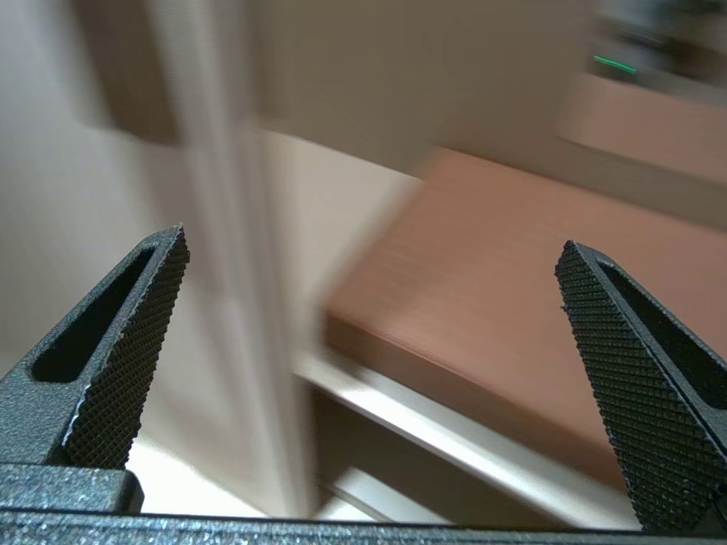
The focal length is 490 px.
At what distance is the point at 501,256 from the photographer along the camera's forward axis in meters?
0.693

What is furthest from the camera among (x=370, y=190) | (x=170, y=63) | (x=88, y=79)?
(x=370, y=190)

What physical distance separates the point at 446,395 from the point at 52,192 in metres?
0.502

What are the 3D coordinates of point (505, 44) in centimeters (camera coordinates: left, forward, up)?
(-20.8, 73.3, 33.7)

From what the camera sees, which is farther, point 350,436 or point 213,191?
point 350,436

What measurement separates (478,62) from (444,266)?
1.113 feet

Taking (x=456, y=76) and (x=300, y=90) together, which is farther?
(x=300, y=90)

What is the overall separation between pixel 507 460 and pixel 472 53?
23.23 inches

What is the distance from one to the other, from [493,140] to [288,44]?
1.377 feet

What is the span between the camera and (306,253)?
810 mm

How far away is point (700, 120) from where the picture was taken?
78.3cm

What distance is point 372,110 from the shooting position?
3.020 feet

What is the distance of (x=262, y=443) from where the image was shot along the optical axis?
657mm

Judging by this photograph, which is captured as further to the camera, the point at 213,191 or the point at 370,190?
the point at 370,190

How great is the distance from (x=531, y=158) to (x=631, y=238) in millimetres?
210

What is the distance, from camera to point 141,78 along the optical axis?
284 millimetres

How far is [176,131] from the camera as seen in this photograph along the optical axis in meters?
0.308

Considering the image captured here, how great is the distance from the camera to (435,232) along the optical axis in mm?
719

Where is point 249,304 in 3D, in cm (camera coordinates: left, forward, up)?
(10.1, 42.3, -2.9)

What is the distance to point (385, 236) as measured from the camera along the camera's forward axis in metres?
0.710

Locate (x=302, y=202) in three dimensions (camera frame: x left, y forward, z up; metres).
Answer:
(0.114, 0.892, 0.128)

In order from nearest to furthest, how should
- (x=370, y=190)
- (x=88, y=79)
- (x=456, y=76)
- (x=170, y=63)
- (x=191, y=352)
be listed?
1. (x=170, y=63)
2. (x=88, y=79)
3. (x=191, y=352)
4. (x=456, y=76)
5. (x=370, y=190)

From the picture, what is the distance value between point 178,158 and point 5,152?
0.242 m
